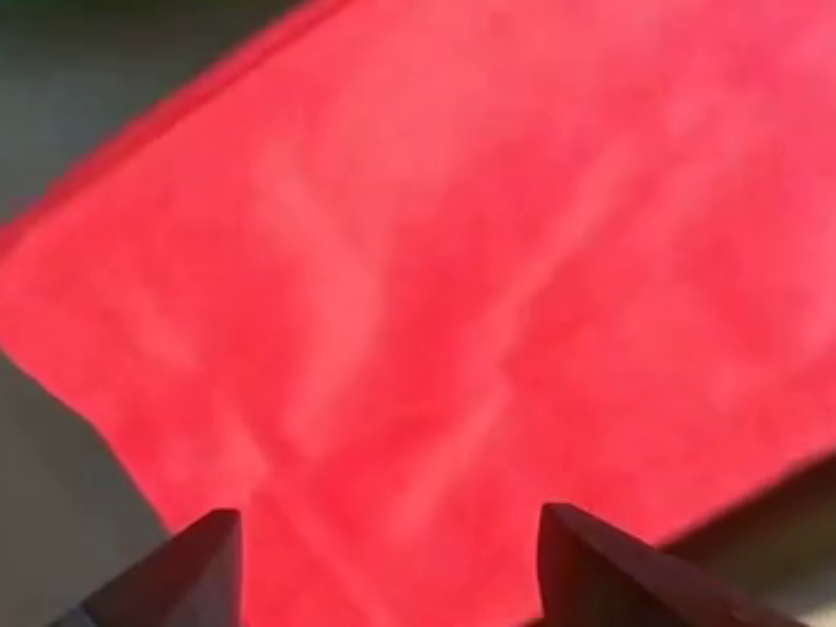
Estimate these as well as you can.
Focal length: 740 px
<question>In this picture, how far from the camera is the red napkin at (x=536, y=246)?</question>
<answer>13.1 cm.</answer>
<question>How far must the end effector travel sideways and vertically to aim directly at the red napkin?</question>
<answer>2.8 cm to the right, 3.6 cm up.</answer>
